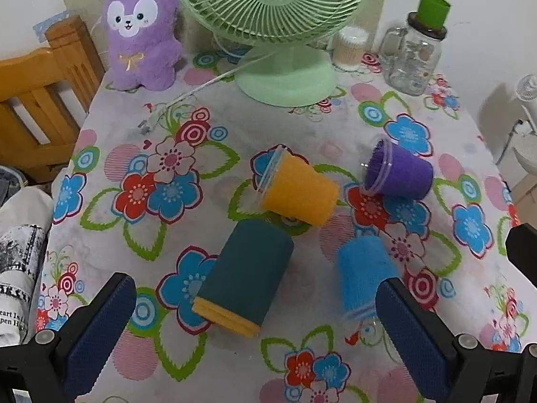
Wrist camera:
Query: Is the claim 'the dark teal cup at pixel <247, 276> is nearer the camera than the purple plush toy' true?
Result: yes
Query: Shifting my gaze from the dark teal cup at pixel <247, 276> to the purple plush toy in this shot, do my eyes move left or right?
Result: left
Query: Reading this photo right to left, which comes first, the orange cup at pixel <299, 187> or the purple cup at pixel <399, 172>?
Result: the purple cup
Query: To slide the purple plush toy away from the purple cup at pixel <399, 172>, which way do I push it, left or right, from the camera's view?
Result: left
